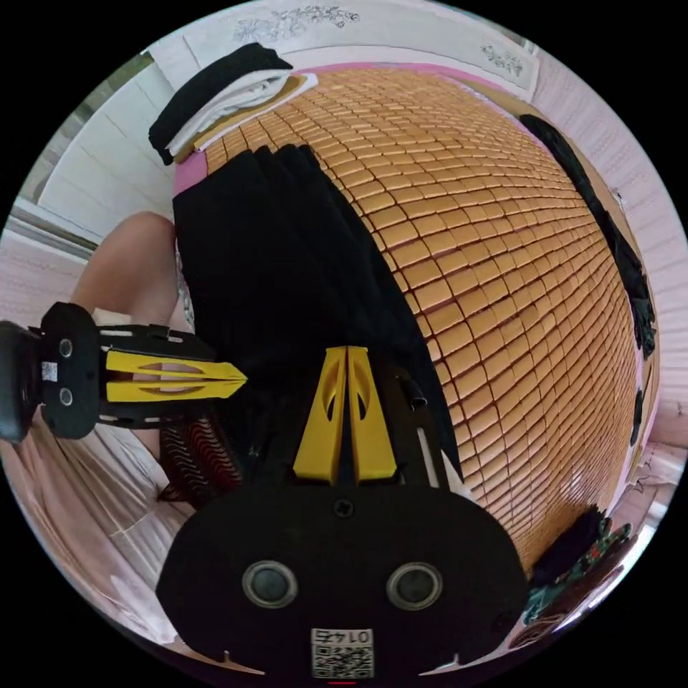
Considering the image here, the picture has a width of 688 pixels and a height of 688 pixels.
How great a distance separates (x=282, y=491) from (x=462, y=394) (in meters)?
0.21

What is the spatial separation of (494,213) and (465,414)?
29.7 cm

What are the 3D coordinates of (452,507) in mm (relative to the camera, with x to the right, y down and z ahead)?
(30, 44, 42)

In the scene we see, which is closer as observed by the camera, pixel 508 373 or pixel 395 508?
pixel 395 508

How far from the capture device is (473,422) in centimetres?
19.8

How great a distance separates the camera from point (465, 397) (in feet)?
0.66

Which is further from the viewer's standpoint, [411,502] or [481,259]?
[481,259]

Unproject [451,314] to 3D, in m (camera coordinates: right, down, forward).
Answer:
(0.119, -0.041, 0.206)

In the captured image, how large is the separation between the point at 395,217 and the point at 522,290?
7.82 inches

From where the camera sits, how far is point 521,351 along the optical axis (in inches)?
7.90

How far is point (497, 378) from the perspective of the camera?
20.0cm

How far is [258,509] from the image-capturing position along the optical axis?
0.04 m

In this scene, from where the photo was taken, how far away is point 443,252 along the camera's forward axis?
210 millimetres

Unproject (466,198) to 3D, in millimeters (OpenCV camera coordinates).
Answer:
(179, -226, 215)

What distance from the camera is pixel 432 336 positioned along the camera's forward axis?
8.10 inches

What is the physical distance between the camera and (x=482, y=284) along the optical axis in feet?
0.68

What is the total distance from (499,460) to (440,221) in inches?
12.52

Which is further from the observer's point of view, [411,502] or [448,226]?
[448,226]

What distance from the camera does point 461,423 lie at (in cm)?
19.8

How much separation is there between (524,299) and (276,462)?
0.32 metres

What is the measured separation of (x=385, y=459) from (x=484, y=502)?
273 mm
